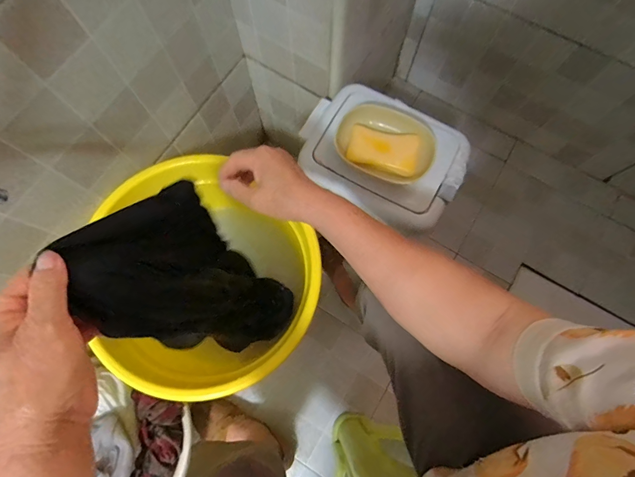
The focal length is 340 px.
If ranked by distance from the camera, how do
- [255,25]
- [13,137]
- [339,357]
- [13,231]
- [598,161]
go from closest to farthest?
[13,137] → [13,231] → [255,25] → [339,357] → [598,161]

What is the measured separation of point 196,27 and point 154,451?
2.364ft

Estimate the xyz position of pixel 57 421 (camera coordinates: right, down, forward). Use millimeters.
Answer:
(-161, 113, 208)

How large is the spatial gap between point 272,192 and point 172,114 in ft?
1.13

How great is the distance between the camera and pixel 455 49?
81.2 cm

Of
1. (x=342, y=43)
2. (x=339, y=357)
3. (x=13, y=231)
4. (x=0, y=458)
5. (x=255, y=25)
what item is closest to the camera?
(x=0, y=458)

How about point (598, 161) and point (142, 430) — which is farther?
point (598, 161)

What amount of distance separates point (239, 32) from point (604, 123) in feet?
2.74

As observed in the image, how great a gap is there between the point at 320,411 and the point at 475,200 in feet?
2.23

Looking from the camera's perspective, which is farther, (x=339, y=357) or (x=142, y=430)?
(x=339, y=357)

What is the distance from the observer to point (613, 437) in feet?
0.68

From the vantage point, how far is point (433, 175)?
52.0cm

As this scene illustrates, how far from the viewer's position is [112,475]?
21.33 inches

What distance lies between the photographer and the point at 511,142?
949mm

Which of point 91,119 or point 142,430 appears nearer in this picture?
point 91,119

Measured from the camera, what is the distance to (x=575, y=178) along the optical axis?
92.6cm

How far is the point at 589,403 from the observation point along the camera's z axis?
0.748ft

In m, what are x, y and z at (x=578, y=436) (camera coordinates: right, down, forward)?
(0.179, 0.135, 0.230)

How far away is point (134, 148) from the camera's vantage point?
53.0cm

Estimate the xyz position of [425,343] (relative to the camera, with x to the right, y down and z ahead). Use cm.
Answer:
(11.0, 10.6, 34.2)

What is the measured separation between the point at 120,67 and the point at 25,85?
0.378 feet

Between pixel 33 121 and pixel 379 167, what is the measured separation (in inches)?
17.22

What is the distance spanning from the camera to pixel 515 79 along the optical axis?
788 mm
